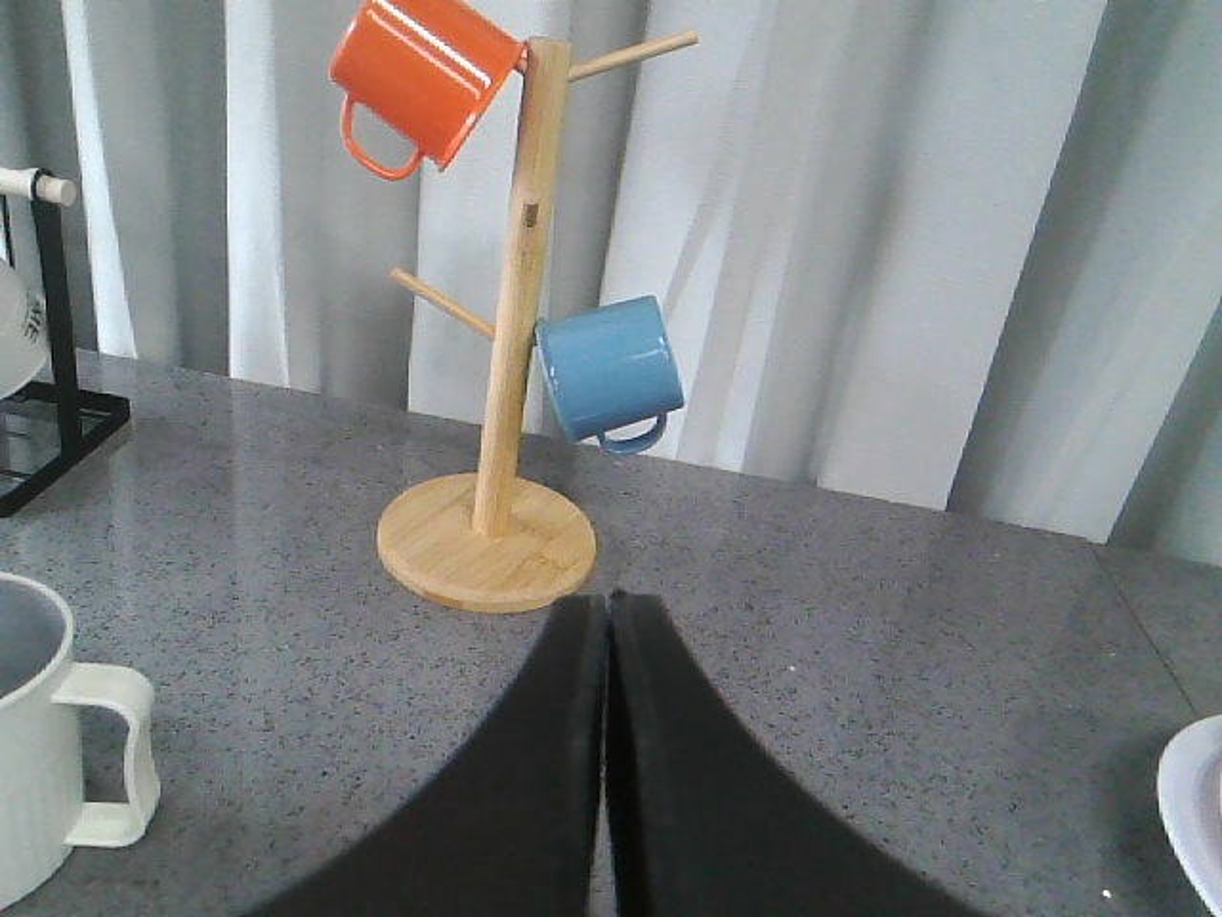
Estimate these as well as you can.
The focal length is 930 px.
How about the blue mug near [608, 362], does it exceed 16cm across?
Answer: no
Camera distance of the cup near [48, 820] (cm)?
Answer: roughly 33.4cm
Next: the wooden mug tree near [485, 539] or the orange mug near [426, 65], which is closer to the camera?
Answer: the orange mug
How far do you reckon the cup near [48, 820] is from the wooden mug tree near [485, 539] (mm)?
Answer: roughly 265mm
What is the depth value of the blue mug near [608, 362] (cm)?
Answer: roughly 49.0cm
